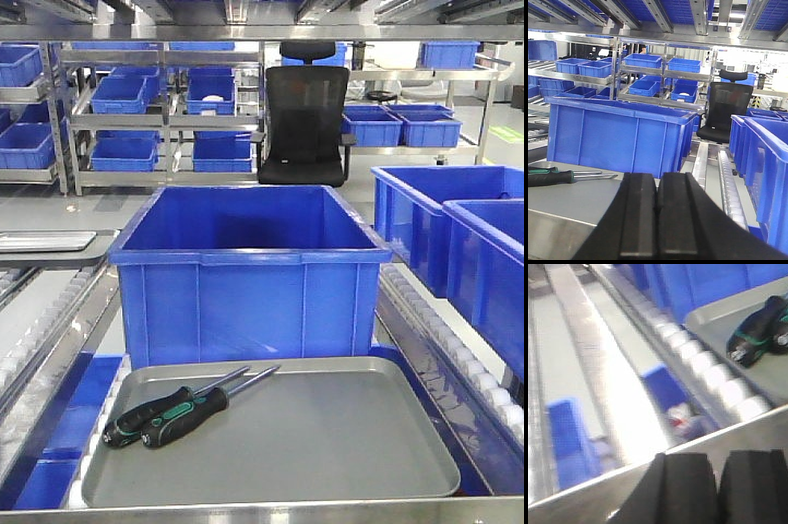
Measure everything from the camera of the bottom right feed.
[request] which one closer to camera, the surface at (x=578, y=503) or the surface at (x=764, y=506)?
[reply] the surface at (x=764, y=506)
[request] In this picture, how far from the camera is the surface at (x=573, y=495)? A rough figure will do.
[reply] about 27cm
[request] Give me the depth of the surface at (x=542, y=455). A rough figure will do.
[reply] about 39cm
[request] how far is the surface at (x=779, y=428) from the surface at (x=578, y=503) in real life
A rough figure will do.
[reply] about 12cm
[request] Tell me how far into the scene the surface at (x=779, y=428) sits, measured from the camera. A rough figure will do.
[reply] about 29cm
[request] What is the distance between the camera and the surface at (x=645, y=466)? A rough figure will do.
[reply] about 28cm
